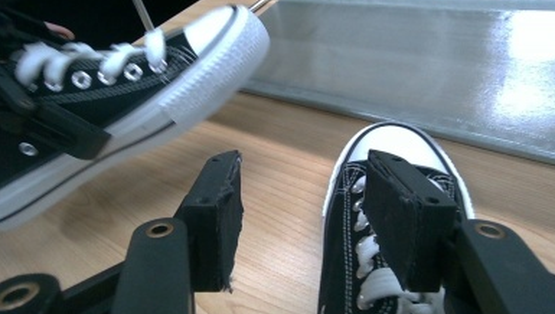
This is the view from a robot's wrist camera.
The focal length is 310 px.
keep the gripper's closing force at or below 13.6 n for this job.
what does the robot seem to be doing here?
it seems to be handling a pair of shoes, maybe to pick them up or arrange them.
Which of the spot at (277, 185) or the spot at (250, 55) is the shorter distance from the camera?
the spot at (250, 55)
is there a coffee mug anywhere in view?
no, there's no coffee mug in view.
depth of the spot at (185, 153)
31.9 cm
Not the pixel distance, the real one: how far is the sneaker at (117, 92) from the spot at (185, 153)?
12.7 cm
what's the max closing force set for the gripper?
the max closing force is 13.6 n.
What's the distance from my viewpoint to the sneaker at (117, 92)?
19.7 cm
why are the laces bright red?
the laces are actually white, not red.
